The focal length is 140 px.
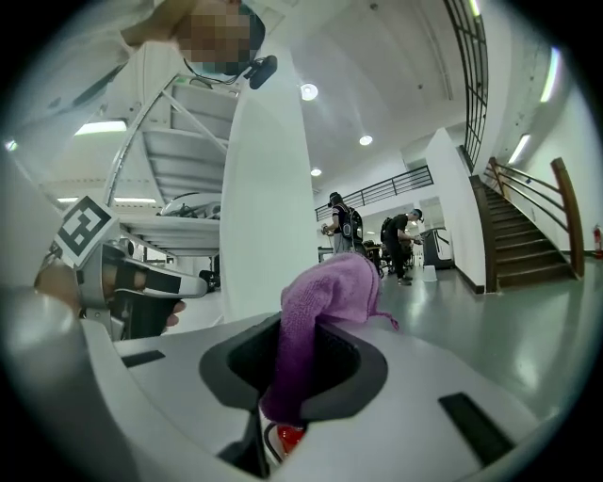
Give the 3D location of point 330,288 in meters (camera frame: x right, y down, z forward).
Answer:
(0.020, 0.031, 0.089)

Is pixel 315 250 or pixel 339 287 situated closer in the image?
pixel 339 287

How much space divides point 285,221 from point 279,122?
37.2cm

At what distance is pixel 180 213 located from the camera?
0.56 m

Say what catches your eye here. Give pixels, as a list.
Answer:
- staircase [513, 236]

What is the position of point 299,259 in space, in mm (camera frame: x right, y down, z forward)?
(-2, 50, 390)

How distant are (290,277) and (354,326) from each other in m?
0.30

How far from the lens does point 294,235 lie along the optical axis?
393 mm

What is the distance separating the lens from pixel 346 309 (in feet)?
0.30

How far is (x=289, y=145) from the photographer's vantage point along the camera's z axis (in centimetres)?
43.1

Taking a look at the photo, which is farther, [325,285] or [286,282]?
[286,282]

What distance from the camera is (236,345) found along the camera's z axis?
0.184ft

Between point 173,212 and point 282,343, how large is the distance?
782 millimetres

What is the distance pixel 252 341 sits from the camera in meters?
0.07

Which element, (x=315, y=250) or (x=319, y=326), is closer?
(x=319, y=326)

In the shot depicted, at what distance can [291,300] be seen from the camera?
0.09m

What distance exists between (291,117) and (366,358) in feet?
2.23

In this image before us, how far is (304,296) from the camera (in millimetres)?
88
